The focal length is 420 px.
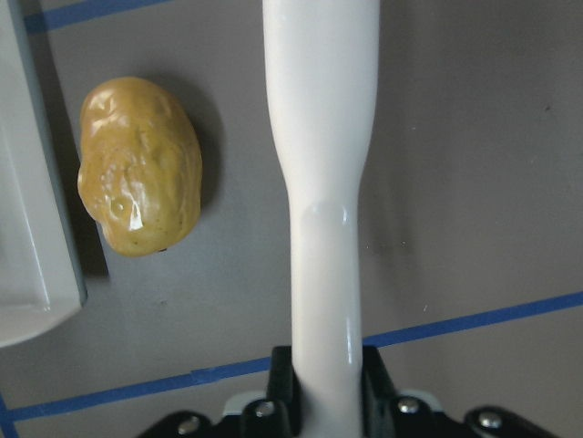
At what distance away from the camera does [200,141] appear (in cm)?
24.8

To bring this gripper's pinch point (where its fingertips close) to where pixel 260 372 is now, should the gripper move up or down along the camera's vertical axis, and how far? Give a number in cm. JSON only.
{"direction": "down", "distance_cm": 4.5}

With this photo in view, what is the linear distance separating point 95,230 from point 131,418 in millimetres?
134

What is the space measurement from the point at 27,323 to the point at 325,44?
25.4 cm

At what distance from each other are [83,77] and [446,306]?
0.859 feet

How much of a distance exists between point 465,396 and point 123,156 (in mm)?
269

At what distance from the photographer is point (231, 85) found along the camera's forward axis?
24.1 centimetres

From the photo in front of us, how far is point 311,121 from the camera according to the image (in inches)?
5.54

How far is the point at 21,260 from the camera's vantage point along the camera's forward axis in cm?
26.2

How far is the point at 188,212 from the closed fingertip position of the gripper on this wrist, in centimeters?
10.7

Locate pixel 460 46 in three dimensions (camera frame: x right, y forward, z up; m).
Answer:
(0.096, 0.241, 0.099)

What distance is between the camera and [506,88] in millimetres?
247

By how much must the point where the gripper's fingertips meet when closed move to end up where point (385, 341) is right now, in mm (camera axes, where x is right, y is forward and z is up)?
(50, 122, -23)

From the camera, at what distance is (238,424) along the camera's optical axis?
10.9 cm

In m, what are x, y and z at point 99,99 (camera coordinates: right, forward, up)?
(-0.093, 0.204, 0.058)

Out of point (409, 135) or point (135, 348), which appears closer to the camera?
point (409, 135)

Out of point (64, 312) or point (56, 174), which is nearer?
point (56, 174)

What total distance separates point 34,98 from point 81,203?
65 millimetres

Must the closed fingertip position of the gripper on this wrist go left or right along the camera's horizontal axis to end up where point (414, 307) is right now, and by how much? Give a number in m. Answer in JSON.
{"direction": "right", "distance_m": 0.068}

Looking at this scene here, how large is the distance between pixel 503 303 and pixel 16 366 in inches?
12.81

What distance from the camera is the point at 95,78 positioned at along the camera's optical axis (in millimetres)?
239

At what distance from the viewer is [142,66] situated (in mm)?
238

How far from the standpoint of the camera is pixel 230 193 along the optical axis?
0.839 feet

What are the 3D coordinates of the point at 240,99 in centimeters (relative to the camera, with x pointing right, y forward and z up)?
(-3.0, 24.3, 7.0)
